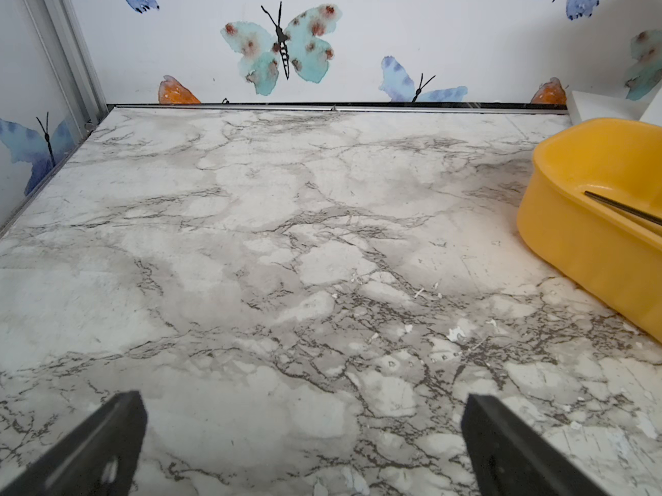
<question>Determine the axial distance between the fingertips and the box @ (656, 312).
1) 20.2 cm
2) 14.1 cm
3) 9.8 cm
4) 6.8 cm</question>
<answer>3</answer>
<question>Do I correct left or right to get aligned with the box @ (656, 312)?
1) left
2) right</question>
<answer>2</answer>
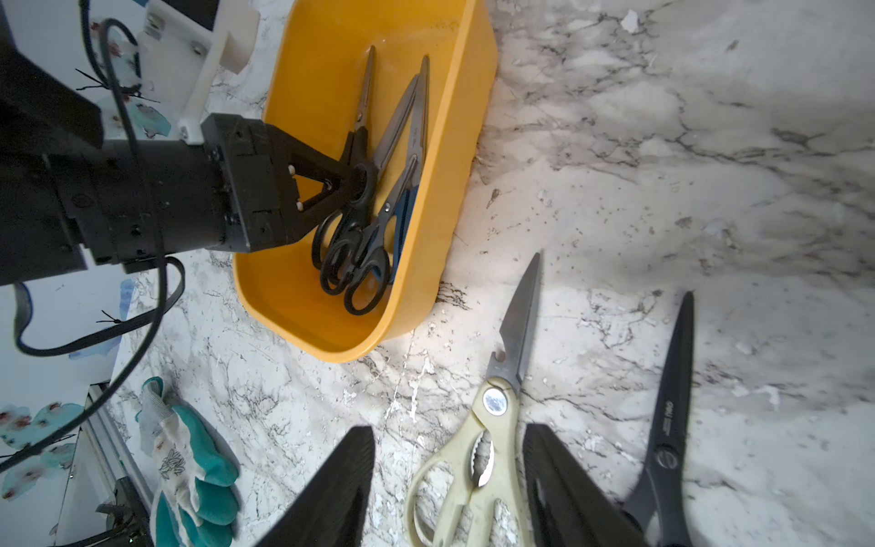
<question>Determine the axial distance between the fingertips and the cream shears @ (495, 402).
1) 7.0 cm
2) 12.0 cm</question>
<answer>1</answer>
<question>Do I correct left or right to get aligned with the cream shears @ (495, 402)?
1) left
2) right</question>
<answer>2</answer>
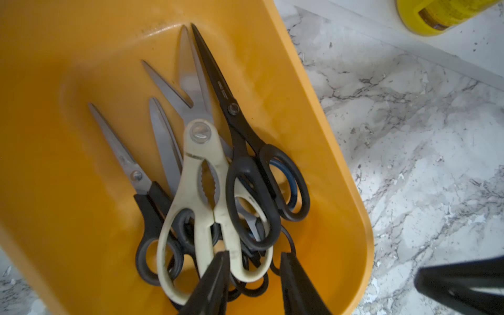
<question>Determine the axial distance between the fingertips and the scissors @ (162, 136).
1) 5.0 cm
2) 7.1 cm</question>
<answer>2</answer>
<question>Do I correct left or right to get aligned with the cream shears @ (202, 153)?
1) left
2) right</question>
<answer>1</answer>
